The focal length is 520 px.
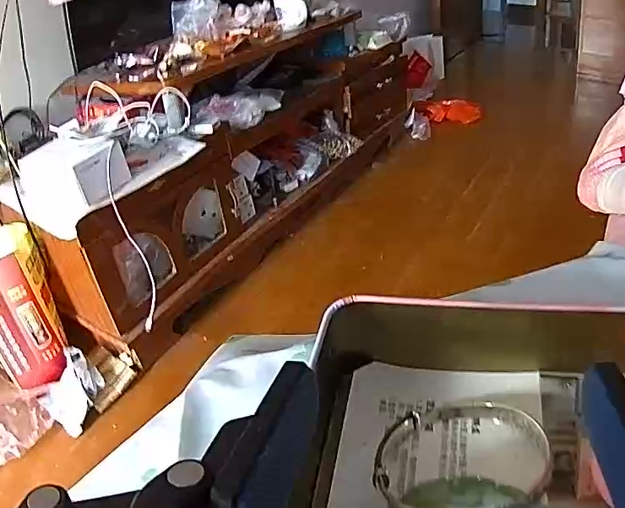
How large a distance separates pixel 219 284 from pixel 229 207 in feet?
0.62

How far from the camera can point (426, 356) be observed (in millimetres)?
211

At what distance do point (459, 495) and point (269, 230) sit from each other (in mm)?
1272

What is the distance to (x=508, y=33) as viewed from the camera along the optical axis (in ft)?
11.45

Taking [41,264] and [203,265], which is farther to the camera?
[203,265]

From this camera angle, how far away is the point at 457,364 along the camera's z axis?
210mm

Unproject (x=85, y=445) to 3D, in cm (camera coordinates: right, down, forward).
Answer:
(-49.5, 38.8, 96.7)

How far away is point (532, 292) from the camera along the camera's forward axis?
252 mm

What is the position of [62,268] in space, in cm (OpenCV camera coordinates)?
(-55.4, 3.4, 104.3)

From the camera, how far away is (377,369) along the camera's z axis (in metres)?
0.22

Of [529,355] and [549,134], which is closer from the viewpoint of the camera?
[529,355]

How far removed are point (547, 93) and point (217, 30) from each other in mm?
1907

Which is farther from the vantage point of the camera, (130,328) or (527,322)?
(130,328)

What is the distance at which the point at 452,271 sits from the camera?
4.174 ft

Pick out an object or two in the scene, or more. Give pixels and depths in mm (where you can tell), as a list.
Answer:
- shallow rectangular metal tin [561, 330]: 185 mm
- thin silver bangle [464, 466]

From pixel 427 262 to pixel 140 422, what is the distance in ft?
2.63

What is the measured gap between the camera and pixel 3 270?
3.239ft

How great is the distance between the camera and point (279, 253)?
1.43m
